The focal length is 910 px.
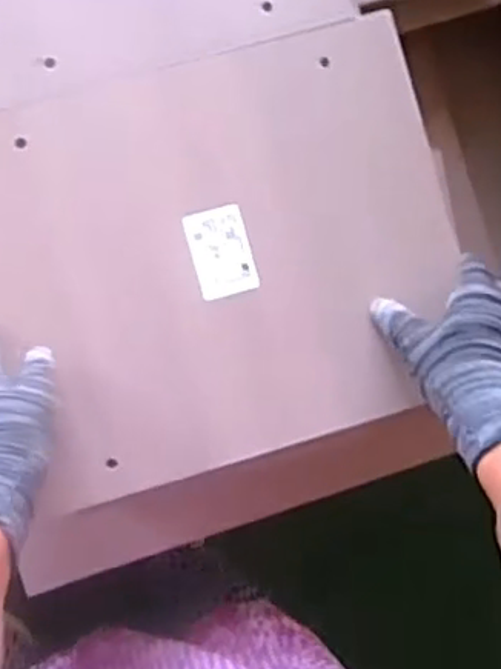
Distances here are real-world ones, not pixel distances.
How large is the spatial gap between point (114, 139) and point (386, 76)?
0.200 meters

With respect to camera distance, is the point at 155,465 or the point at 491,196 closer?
the point at 155,465

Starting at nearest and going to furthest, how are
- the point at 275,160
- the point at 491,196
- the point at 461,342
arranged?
the point at 461,342
the point at 275,160
the point at 491,196

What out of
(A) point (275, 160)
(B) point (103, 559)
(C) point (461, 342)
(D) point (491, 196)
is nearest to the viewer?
(C) point (461, 342)

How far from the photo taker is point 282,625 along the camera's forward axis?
2.667 ft

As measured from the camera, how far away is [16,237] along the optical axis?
61.5 centimetres

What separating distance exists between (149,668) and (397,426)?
11.03 inches

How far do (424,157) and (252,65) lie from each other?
0.460ft

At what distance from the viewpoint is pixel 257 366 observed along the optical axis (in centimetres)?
64.6

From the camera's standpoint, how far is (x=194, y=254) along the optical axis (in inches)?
24.75

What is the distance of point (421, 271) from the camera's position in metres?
0.652

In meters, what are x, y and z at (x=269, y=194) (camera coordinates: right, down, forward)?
(0.013, -0.100, 0.638)

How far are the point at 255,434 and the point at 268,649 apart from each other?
224 millimetres

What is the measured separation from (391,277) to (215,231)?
0.428 ft

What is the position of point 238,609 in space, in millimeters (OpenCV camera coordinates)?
(-12, 249, 847)

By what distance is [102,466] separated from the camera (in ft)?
2.056

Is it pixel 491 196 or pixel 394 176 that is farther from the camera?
pixel 491 196

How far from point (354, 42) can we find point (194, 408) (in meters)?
0.286

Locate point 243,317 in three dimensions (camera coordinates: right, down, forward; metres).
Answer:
(-0.005, -0.013, 0.640)

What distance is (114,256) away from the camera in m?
0.624

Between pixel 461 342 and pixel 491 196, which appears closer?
pixel 461 342

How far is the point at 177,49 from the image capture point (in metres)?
0.624

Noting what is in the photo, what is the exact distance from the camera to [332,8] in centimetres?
64.2
